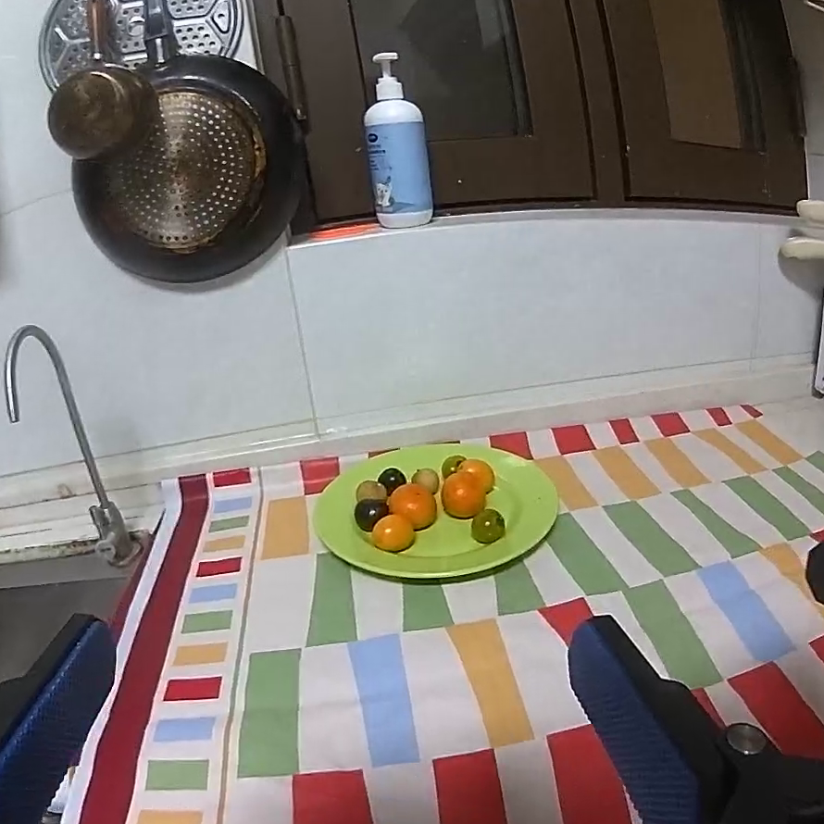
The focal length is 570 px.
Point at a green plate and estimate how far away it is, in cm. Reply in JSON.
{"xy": [518, 533], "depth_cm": 45.1}
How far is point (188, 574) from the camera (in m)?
0.491
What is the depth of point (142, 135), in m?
0.422
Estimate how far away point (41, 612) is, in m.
0.490
